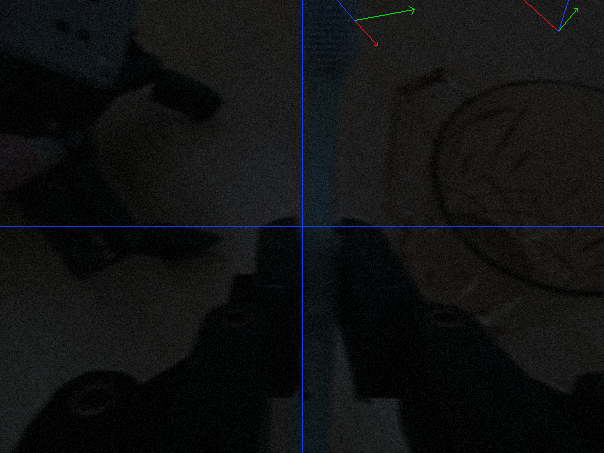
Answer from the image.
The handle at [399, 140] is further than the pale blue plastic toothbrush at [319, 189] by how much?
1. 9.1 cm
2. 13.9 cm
1
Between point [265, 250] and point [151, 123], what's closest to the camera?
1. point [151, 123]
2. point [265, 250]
2
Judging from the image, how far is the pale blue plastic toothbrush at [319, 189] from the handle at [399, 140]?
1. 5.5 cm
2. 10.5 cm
2
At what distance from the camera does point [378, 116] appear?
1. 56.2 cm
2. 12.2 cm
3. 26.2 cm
3
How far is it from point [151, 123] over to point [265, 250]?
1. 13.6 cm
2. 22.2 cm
2
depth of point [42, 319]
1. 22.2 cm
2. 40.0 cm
1
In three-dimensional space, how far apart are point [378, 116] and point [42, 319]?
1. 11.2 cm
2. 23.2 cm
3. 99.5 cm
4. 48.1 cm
2
